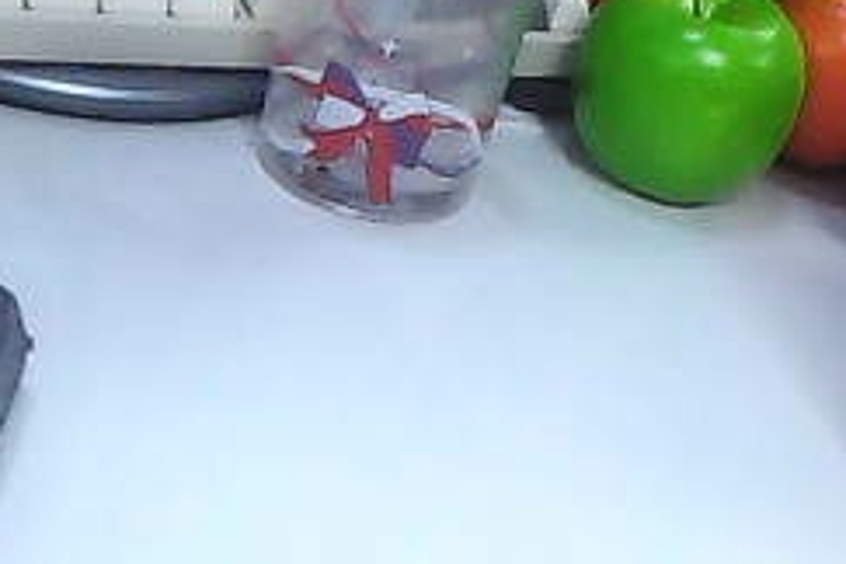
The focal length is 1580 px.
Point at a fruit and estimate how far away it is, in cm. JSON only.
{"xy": [691, 60], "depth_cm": 53.7}
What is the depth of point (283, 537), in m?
0.361
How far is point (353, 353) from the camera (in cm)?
43.4
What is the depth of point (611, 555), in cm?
38.4
